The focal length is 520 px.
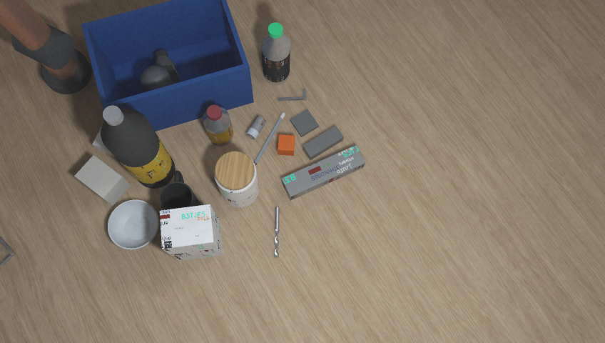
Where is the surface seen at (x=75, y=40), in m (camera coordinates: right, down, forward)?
(-0.545, -0.315, 1.244)

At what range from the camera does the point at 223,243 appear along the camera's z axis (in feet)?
3.66

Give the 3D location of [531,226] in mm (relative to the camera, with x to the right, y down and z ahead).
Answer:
(511, 123, 1152)

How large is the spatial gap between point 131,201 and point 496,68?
0.91m

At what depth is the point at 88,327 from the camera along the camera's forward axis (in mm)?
1053

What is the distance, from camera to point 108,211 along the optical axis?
1.12 m

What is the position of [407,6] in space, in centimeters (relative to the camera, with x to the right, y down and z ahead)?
(26.6, -41.6, 130.8)

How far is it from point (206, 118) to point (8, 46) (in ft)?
1.82

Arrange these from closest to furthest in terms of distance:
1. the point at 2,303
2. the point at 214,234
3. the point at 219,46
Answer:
1. the point at 214,234
2. the point at 2,303
3. the point at 219,46

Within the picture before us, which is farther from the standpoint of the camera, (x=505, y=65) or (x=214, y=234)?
(x=505, y=65)

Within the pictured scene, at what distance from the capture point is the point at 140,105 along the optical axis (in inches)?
41.27

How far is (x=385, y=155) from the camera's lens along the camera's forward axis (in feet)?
3.90

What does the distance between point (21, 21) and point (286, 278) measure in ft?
2.35

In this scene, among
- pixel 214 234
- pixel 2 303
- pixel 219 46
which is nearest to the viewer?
pixel 214 234

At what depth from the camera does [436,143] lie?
1.20m

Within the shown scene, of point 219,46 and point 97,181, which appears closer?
point 97,181

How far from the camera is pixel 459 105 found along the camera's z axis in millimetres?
1233

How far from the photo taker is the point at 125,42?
1155mm

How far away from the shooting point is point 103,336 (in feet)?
3.44

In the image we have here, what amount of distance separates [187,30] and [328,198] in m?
0.50

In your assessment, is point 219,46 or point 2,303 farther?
point 219,46

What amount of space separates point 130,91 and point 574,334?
3.657 ft

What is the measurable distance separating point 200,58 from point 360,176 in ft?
1.56
